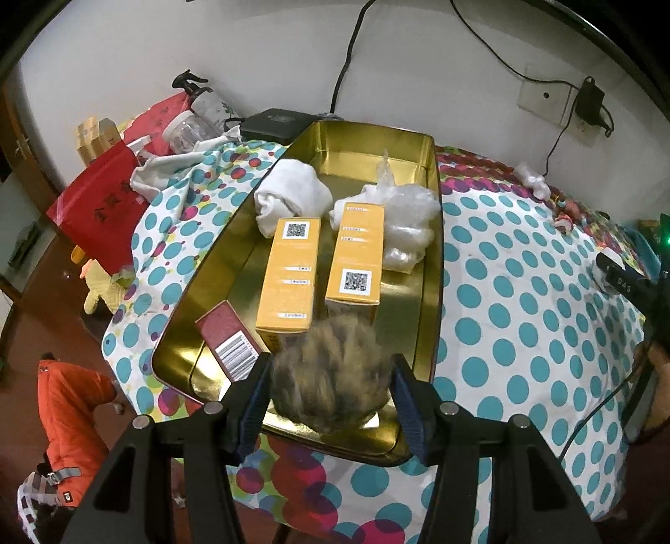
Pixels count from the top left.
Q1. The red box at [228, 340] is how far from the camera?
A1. roughly 0.147 meters

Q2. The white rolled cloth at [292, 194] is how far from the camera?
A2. roughly 0.190 meters

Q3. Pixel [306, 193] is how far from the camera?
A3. roughly 0.198 meters

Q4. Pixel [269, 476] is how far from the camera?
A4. roughly 0.132 meters

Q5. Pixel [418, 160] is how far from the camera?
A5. roughly 0.292 meters

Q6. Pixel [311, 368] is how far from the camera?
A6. roughly 0.085 meters

